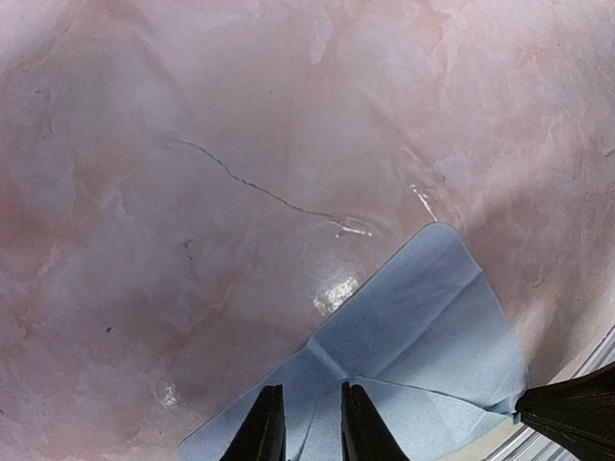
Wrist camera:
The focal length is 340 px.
Q: Find which of point (144, 436) and point (433, 417) lies farther from the camera.
A: point (433, 417)
Q: depth of point (146, 86)
(Unit: centimetres) Round it. Say it as you would aloud.
A: nine centimetres
Q: Of point (584, 125) and point (169, 248), which is a longer way from the camera?
A: point (584, 125)
Q: Looking at this photo, what's the depth of point (454, 249)? (Unit: centimetres) Round it. Say it as you would aloud.
A: eleven centimetres
